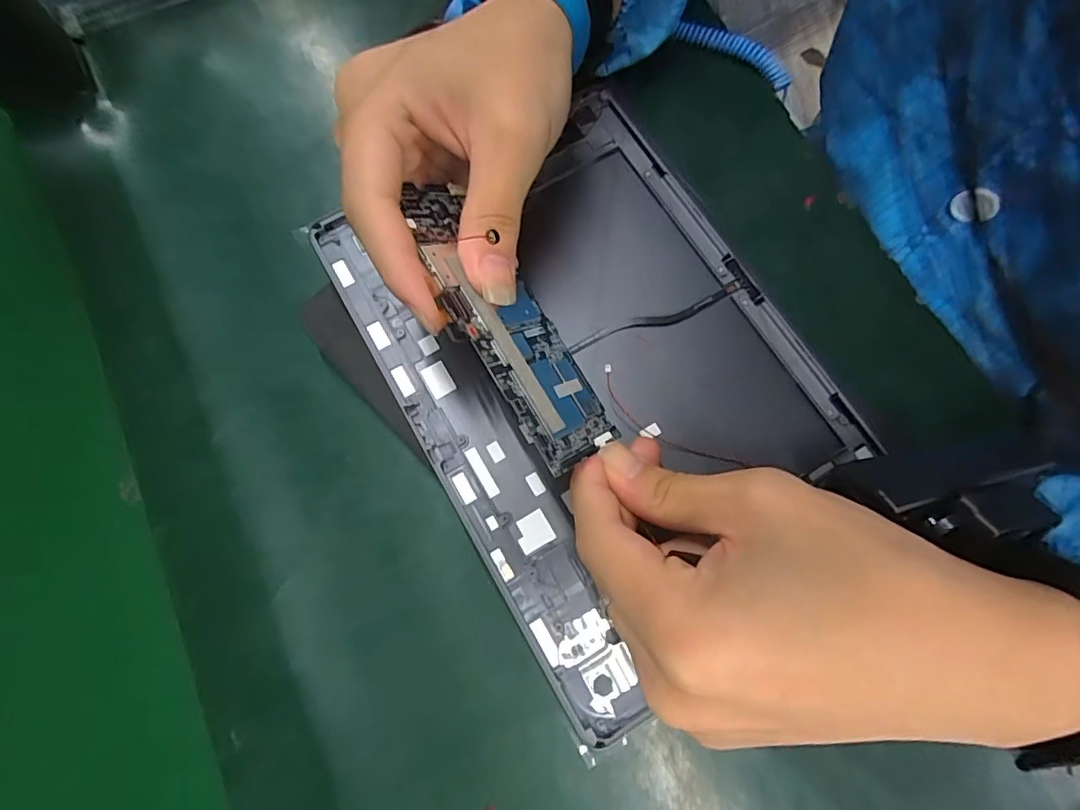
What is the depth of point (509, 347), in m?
0.198
